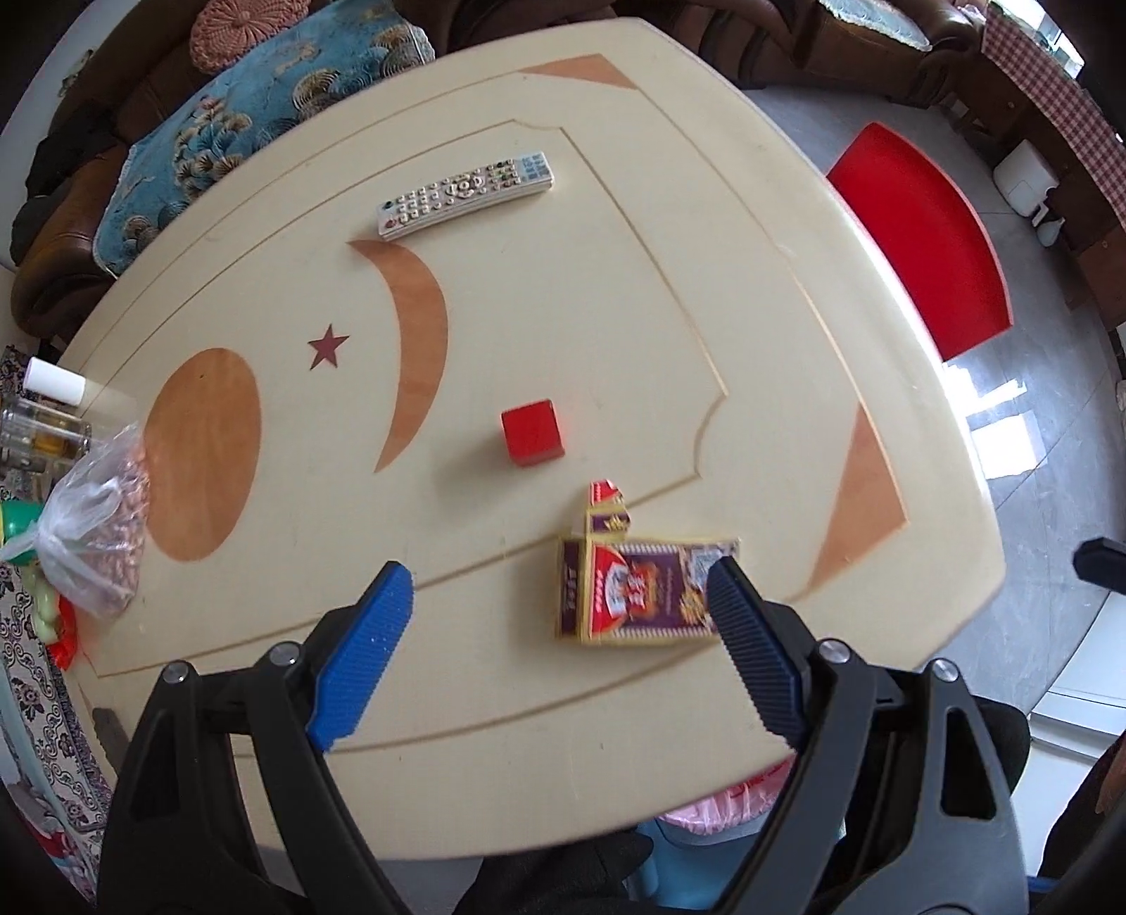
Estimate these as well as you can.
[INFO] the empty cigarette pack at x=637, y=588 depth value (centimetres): 22.4
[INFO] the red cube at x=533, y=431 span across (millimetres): 29
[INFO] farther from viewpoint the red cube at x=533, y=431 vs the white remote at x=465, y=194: white remote
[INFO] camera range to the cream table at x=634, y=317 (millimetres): 275
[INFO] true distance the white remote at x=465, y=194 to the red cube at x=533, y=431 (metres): 0.200
